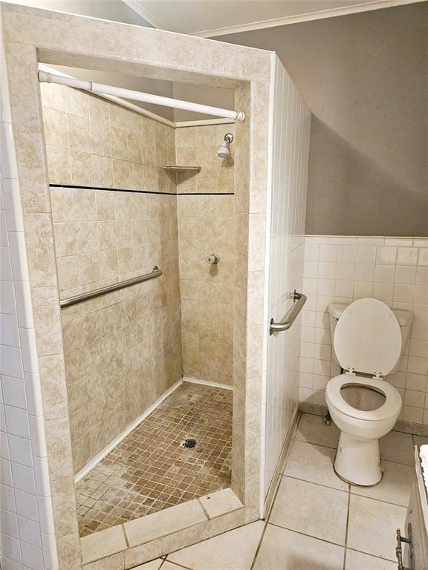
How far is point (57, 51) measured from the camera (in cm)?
113

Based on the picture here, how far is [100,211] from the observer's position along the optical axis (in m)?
1.97

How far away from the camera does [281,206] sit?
5.53 ft

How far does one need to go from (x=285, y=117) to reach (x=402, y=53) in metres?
0.98

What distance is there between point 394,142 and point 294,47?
0.83 metres

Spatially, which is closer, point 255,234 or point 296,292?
point 255,234

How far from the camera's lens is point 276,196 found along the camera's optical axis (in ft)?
5.17

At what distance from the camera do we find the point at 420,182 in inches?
84.0

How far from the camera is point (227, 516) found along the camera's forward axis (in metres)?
1.67

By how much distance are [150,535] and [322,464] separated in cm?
106

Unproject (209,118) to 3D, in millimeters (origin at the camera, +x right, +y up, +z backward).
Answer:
(-33, 1135, -2547)

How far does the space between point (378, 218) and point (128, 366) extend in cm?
176

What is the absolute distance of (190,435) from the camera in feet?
7.62

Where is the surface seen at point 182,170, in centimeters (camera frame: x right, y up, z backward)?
(-22, 80, -262)

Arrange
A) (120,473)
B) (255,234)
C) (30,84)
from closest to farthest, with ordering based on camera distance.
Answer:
(30,84) < (255,234) < (120,473)

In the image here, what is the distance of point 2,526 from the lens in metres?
1.38

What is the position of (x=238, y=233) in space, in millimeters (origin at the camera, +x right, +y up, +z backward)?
(102, 217, -1574)

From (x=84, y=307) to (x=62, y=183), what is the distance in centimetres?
61

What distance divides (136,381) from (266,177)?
60.8 inches

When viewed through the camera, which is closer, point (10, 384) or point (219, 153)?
point (10, 384)

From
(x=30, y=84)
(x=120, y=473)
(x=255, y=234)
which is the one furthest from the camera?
(x=120, y=473)

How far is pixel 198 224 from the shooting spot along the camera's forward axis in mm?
2721

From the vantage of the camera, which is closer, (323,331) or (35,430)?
(35,430)
